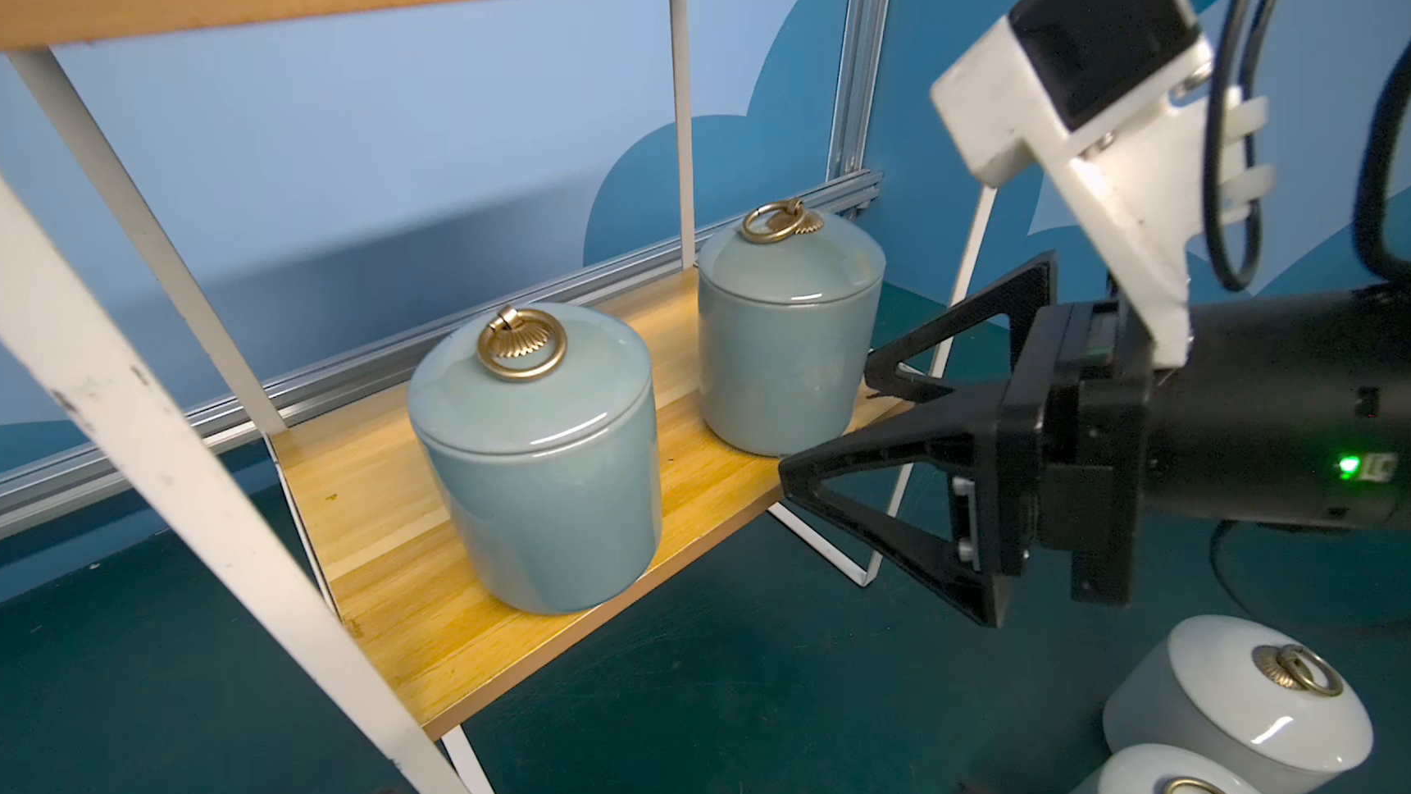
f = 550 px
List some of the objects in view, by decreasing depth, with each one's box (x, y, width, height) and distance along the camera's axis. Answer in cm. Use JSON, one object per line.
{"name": "blue ceramic jar", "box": [698, 200, 186, 255], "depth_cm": 19.5}
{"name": "blue ceramic jar", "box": [407, 303, 255, 311], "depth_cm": 14.5}

